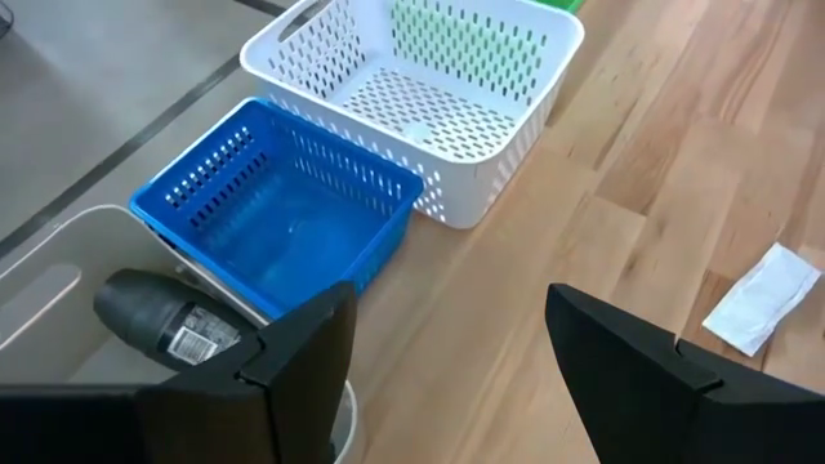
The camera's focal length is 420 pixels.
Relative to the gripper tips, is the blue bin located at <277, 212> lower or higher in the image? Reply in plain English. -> In the image, the blue bin located at <277, 212> appears higher than the gripper tips.
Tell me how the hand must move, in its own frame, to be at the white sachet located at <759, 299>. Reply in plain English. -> The TCP reaches the white sachet located at <759, 299> after a tool-frame translation of 197 millimetres right, 66 millimetres down and 124 millimetres forward.
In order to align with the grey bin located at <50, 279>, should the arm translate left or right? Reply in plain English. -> For alignment with the grey bin located at <50, 279>, the direction of travel is left.
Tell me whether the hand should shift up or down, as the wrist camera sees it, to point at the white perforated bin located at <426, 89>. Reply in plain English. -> As shown by the wrist cam, the gripper reaches the white perforated bin located at <426, 89> in aim by moving up.
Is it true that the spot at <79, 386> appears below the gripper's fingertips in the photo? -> Yes.
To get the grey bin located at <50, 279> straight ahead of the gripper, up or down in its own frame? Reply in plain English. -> To aim directly at the grey bin located at <50, 279>, the end effector must shift, in its own frame, down.
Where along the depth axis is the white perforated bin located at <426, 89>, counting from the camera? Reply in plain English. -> From the viewpoint of this photo, the white perforated bin located at <426, 89> is 364 millimetres away.
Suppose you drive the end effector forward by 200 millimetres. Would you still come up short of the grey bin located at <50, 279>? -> No
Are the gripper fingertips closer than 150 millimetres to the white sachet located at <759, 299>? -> No
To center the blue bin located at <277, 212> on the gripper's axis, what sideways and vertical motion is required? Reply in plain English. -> To line the gripper up with the blue bin located at <277, 212> in its own frame, it should move 113 millimetres left and 34 millimetres down.
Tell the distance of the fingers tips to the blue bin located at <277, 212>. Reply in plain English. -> Distance from the fingertips to the blue bin located at <277, 212>: 233 millimetres.
